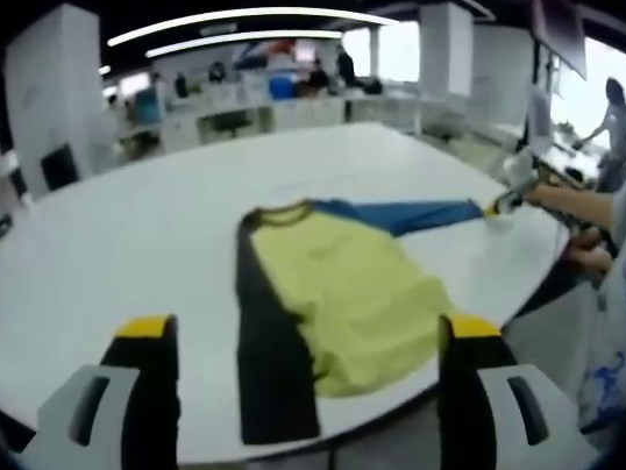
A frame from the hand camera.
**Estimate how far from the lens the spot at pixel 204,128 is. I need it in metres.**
2.48

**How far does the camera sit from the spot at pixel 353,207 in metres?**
0.57

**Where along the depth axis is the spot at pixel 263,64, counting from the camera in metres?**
5.26

